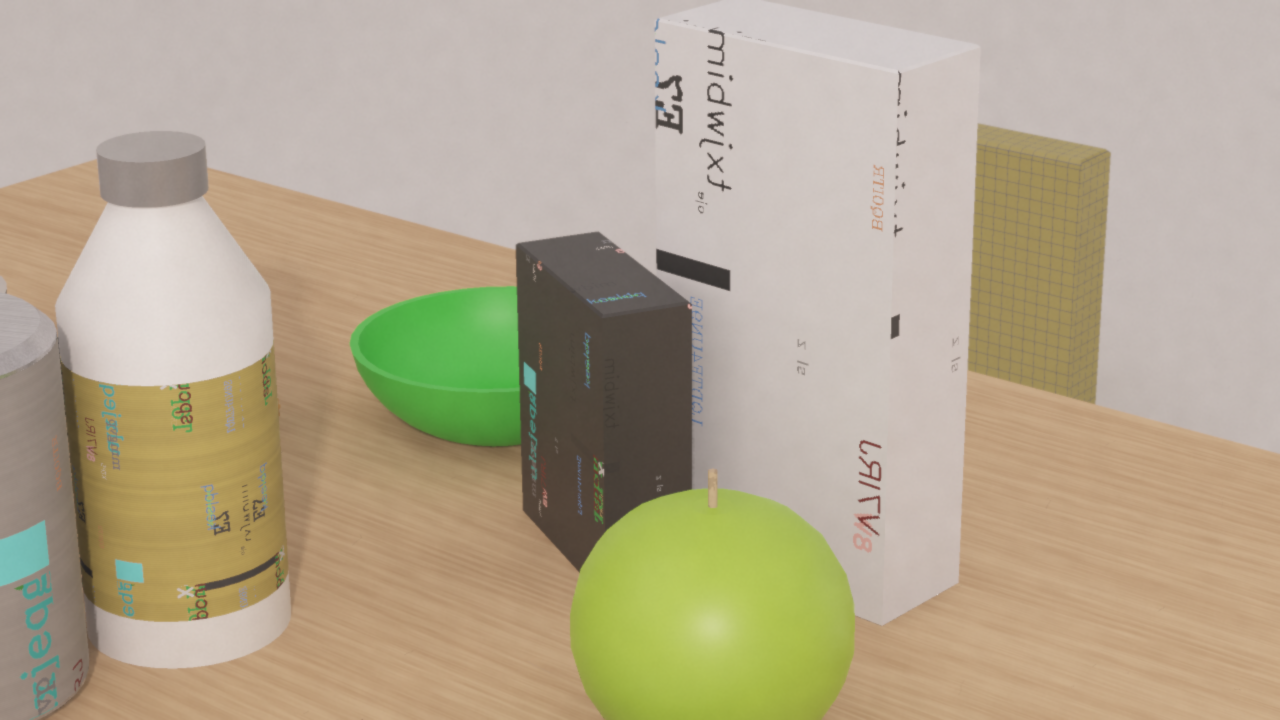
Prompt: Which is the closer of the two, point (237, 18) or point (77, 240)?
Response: point (77, 240)

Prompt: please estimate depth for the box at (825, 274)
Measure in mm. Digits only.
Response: 738

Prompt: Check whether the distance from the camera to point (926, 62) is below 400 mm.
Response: No

